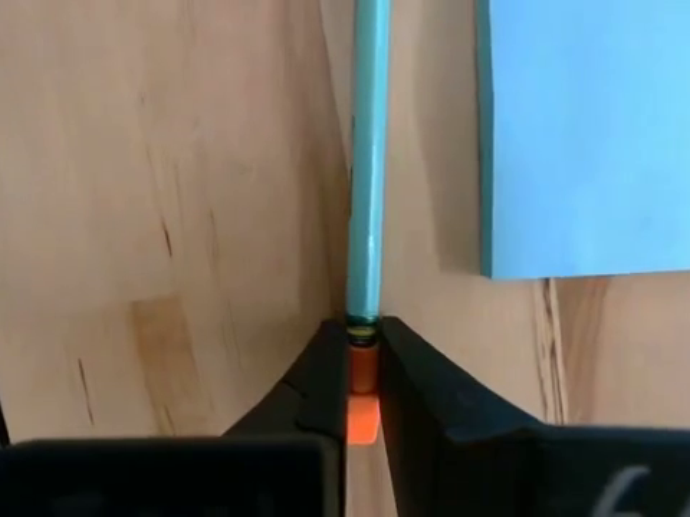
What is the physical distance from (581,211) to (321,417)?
0.068 m

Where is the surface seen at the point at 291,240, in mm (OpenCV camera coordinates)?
(-12, -4, 99)

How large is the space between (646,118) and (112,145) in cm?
10.8

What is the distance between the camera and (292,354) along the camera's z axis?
0.103 meters

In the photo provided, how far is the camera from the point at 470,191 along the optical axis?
0.325ft

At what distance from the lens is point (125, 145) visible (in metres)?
0.096

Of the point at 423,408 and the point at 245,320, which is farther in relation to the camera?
the point at 245,320

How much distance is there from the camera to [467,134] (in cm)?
9.7

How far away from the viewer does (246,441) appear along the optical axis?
0.035 meters

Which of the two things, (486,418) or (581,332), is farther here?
(581,332)

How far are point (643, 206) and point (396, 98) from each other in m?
0.054

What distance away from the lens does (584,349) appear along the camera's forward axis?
0.105 m

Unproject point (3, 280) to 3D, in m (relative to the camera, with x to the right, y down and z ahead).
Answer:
(-0.077, 0.005, 0.099)

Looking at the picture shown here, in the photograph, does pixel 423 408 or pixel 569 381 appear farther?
pixel 569 381

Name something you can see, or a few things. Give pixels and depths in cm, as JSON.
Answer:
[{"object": "teal pencil", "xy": [365, 160], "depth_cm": 9.4}]

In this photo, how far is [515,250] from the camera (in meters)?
0.098

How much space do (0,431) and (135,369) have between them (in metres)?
0.037

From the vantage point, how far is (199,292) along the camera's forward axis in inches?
3.96
